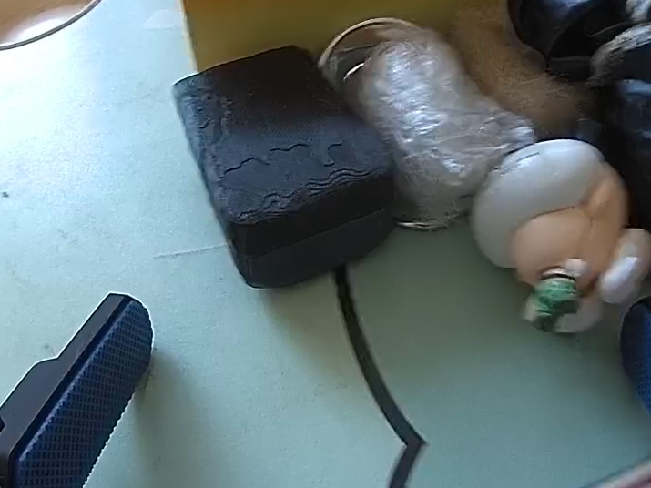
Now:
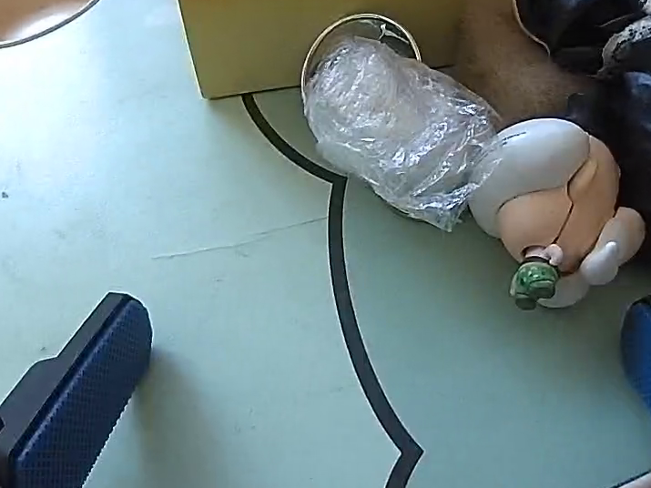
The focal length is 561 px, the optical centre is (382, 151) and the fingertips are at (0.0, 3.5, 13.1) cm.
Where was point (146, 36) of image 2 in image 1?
[144, 41]
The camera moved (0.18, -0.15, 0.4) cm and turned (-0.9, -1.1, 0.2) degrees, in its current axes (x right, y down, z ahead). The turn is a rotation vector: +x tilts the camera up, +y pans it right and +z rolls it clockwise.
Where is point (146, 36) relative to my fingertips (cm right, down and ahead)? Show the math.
In image 1: (144, 41)
Lens distortion: too large to triangulate
Estimated depth ≈ 20.1 cm
Right of the camera ≈ -9.2 cm
Down from the camera ≈ -4.5 cm
Offset = (right, down, depth) − fingertips = (-9.2, -4.5, 20.1) − (0.0, 3.5, 13.1) = (-9.2, -8.0, 7.0) cm
Between the fingers? no
